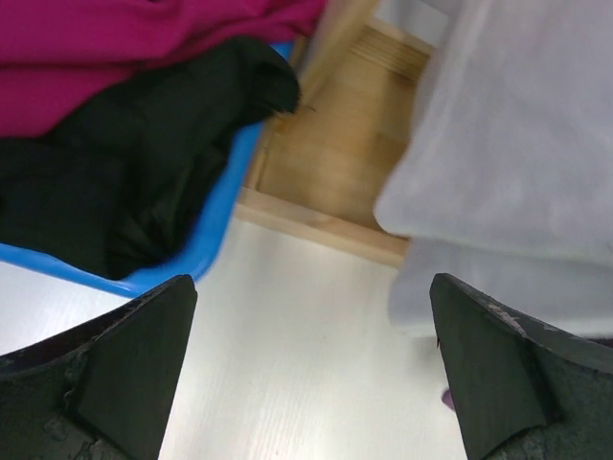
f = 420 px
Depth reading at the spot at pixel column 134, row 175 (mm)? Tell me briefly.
Depth: 259 millimeters.
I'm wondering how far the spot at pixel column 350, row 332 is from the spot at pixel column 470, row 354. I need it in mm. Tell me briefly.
About 308 millimeters, straight-line.
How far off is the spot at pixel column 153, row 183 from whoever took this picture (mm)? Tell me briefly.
262 millimeters, roughly.
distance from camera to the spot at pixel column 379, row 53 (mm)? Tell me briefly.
Depth: 446 millimeters.
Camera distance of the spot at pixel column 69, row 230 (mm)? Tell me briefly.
212 millimeters.
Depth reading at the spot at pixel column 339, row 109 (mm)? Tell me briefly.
444 millimeters.
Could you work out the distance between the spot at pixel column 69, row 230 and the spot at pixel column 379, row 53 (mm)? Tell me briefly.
About 362 millimeters apart.
